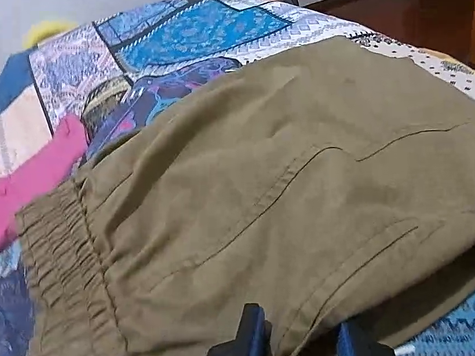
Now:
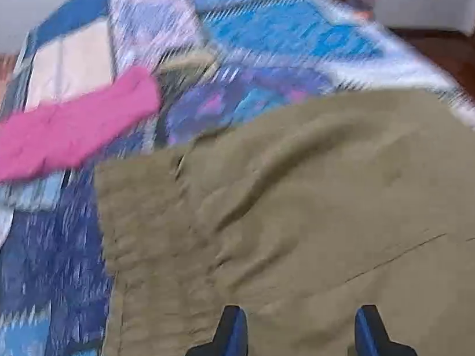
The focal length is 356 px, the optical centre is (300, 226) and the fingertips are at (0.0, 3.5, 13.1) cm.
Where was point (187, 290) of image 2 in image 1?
[89, 294]
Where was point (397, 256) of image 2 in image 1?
[276, 199]
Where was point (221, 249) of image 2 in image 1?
[113, 248]
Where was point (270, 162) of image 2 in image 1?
[148, 152]
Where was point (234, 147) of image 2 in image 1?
[122, 151]
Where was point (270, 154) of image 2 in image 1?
[152, 145]
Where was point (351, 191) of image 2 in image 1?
[231, 151]
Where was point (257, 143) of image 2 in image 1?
[143, 140]
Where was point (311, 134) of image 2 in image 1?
[188, 113]
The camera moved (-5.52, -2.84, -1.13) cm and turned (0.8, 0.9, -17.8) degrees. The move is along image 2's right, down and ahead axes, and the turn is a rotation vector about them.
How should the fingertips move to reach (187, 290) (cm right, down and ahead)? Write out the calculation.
In image 1: (89, 294)
Lens distortion: too large to triangulate
Depth by eye ≈ 16.0 cm
Right of the camera ≈ -5.3 cm
Down from the camera ≈ 3.0 cm
Offset = (right, down, depth) − fingertips = (-5.3, 3.0, 16.0) − (0.0, 3.5, 13.1) = (-5.3, -0.5, 2.9) cm
Between the fingers? no
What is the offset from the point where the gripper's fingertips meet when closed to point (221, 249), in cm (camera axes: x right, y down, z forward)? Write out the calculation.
In image 1: (113, 248)
Lens distortion: too large to triangulate
Depth by eye ≈ 17.4 cm
Right of the camera = (x − centre x) × depth ÷ focal length = (221 − 300) × 17.4 ÷ 356 = -3.9 cm
Down from the camera = (y − centre y) × depth ÷ focal length = (249 − 226) × 17.4 ÷ 356 = 1.1 cm
Offset = (right, down, depth) − fingertips = (-3.9, 1.1, 17.4) − (0.0, 3.5, 13.1) = (-3.9, -2.4, 4.3) cm
Between the fingers? no
